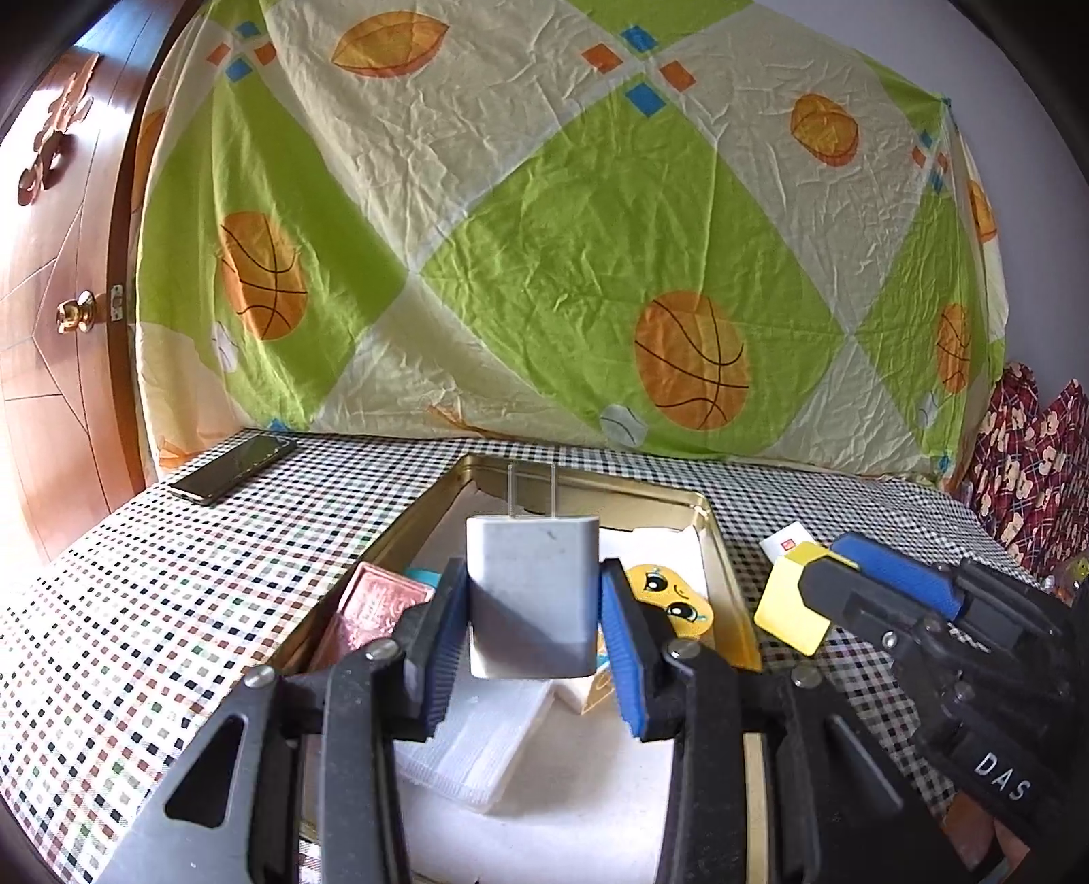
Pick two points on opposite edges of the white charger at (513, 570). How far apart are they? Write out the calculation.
True span: about 3.6 cm
Edges: (467, 570), (598, 570)
Span in pixels = 598 - 467 = 131 px
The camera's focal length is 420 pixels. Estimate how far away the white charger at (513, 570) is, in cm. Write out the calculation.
Depth = focal length * true span / span in pixels = 420 * 3.6 / 131 = 11.5 cm
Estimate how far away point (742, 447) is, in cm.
48.7
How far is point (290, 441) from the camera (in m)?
0.430
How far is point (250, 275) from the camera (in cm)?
36.4
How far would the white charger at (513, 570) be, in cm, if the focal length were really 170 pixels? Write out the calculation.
Depth = focal length * true span / span in pixels = 170 * 3.6 / 131 = 4.7 cm
